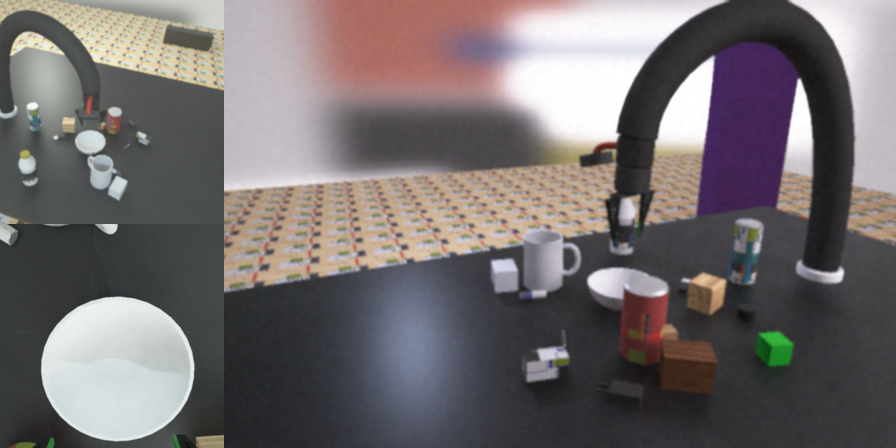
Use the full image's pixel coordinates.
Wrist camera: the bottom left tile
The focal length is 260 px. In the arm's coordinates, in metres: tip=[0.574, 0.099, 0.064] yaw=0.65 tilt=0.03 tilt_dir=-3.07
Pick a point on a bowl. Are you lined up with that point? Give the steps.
Bowl: pixel (117, 368)
Going straight down, the gripper lands at: (118, 364)
Error right in the picture: about -0.001 m
Error up in the picture: about -0.005 m
Picture right, in the arm's axes = (cos(yaw), sin(yaw)) = (cos(0.65), sin(0.65)) = (0.796, 0.605)
Picture up, in the arm's axes = (-sin(yaw), cos(yaw)) = (-0.605, 0.796)
Move = error right * picture right + error up * picture up = -0.001 * (0.796, 0.605) + (-0.005) * (-0.605, 0.796) = (0.002, -0.005) m
New position = tip + move = (0.574, 0.099) + (0.002, -0.005) = (0.576, 0.094) m
Length of the move = sqrt(0.002^2 + (-0.005)^2) = 0.005 m
Lined up (within 0.02 m)? 0.005 < 0.02, so yes
